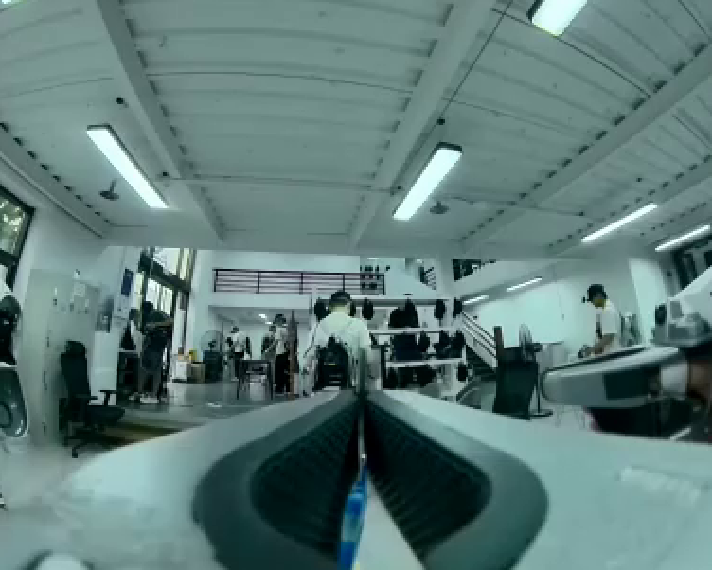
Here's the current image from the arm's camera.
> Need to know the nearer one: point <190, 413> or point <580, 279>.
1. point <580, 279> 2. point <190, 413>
2. point <190, 413>
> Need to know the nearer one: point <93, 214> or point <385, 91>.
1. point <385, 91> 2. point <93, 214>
1. point <385, 91>
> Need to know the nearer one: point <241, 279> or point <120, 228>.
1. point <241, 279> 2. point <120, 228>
2. point <120, 228>
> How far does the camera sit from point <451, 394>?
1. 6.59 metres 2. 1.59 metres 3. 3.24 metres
3. 3.24 metres
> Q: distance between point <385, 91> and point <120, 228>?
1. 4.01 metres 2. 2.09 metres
1. 4.01 metres
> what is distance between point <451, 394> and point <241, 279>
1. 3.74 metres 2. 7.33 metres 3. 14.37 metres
1. 3.74 metres
